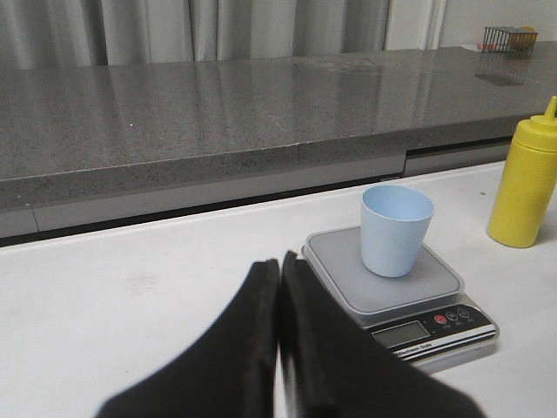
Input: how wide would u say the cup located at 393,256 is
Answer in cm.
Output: 6.6
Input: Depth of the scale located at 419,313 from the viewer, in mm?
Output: 449
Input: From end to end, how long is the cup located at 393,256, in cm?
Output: 10.1
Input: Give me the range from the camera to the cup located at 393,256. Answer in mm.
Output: 453
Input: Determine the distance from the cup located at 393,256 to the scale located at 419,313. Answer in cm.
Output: 6.4
